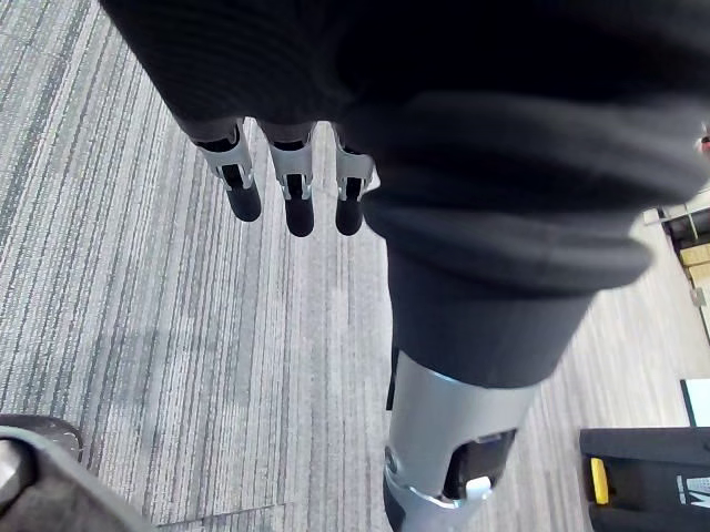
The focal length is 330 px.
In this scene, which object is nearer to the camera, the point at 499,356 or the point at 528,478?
the point at 499,356

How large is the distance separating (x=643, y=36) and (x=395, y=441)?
8.3 centimetres

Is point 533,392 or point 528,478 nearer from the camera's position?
point 533,392

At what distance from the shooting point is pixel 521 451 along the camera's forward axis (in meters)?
0.737

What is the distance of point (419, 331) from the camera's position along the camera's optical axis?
0.206ft

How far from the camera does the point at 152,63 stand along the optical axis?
0.071 meters

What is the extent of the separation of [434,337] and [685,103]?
52 millimetres

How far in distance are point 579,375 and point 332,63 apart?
116.6 cm

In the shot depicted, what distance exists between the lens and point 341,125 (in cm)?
6.8

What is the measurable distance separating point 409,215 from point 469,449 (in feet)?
0.163

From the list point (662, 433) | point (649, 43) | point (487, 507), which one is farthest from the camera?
point (662, 433)

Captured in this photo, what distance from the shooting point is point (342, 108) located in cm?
6.4

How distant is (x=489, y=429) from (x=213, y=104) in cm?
9.4

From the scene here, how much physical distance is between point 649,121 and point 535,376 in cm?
4.6

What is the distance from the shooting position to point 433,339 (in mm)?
61

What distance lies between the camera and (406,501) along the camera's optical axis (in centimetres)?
8.3

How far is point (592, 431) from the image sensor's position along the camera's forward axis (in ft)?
3.160

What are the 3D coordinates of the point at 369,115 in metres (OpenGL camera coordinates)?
(0.001, 0.027, -0.057)

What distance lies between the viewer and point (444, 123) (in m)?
0.051

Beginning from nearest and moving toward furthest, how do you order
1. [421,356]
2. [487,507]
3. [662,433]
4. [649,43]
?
[649,43]
[421,356]
[487,507]
[662,433]

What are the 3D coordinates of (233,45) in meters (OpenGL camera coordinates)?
(-0.025, 0.043, -0.063)

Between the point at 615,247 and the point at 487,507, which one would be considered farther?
the point at 487,507

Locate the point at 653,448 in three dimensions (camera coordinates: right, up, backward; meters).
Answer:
(0.818, -0.485, -0.949)
